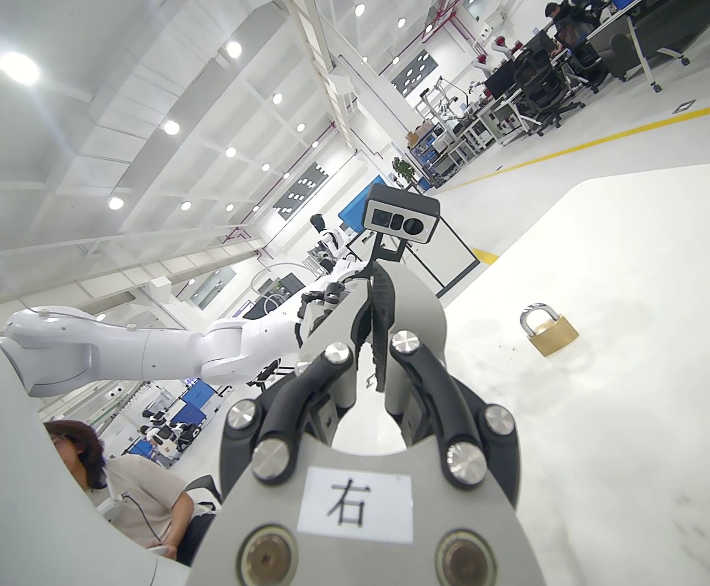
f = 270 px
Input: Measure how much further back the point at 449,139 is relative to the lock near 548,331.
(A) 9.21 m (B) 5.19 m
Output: B
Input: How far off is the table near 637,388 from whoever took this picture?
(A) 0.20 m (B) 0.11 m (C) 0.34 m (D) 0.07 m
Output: A
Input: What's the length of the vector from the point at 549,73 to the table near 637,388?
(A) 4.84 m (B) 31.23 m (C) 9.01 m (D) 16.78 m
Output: A
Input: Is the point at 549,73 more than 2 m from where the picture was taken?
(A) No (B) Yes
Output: B
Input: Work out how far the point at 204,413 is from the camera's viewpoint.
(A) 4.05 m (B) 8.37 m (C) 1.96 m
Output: A
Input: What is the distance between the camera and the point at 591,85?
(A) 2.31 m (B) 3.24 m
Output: B
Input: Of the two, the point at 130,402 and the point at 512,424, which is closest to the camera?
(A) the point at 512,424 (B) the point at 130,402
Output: A
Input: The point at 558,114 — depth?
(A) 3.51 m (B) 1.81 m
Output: A
